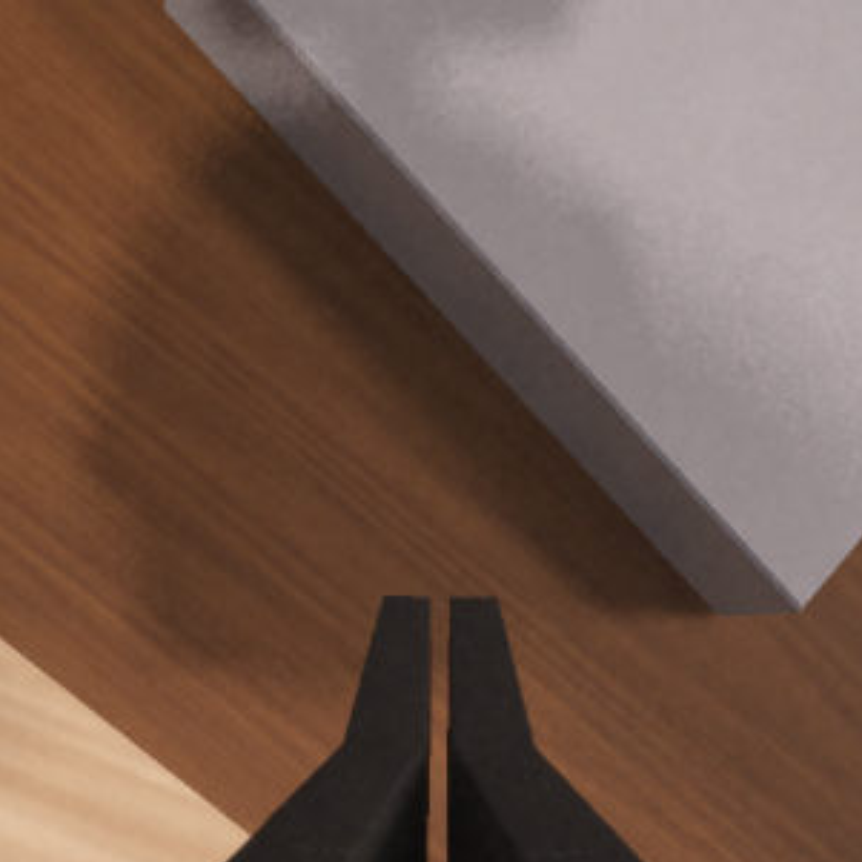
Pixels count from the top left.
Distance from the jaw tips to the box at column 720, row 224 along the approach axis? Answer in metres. 0.077m
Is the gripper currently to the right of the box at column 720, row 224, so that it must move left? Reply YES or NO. NO
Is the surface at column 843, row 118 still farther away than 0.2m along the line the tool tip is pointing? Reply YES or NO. NO
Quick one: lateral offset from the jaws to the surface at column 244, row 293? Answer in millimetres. Left: 35mm
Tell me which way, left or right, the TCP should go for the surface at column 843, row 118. Right
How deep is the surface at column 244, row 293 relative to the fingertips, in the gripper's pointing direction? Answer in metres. 0.074m
